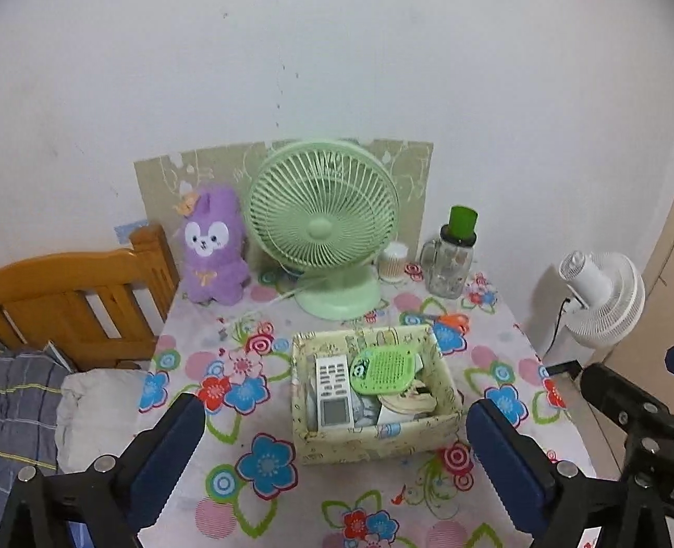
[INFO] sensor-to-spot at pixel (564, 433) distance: 37.3cm
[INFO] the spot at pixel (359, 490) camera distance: 33.4cm
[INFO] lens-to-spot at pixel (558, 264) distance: 82.2cm
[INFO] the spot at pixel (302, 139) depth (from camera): 55.7cm
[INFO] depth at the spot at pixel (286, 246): 45.4cm
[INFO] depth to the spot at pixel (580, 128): 56.5cm
